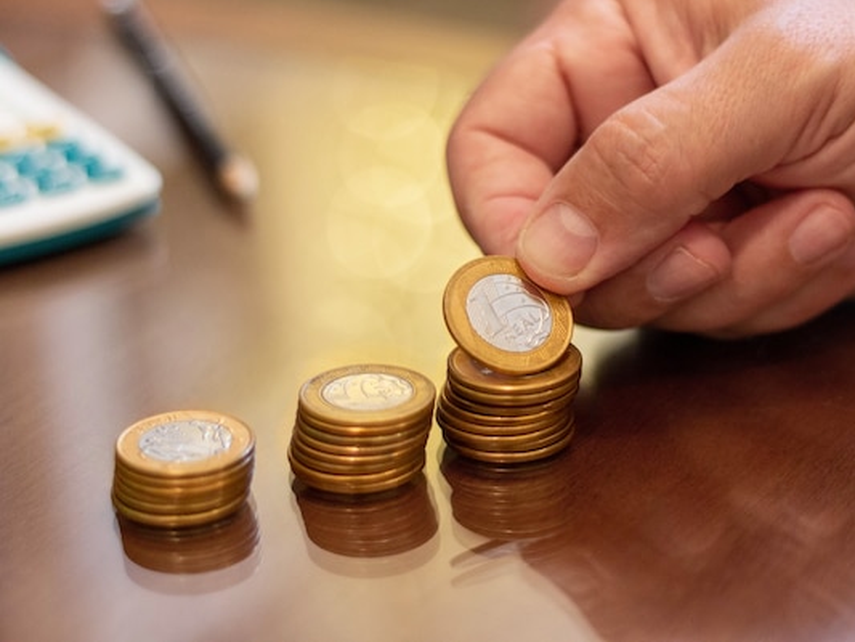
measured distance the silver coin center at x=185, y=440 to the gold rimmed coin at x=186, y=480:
17 millimeters
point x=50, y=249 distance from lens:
554 millimeters
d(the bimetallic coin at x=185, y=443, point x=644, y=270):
123 millimeters
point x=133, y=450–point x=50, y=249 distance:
158 millimeters
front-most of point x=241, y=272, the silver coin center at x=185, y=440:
The silver coin center at x=185, y=440
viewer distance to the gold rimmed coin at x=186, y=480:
400 millimeters
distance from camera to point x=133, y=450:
409 millimeters
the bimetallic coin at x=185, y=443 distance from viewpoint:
414 millimeters
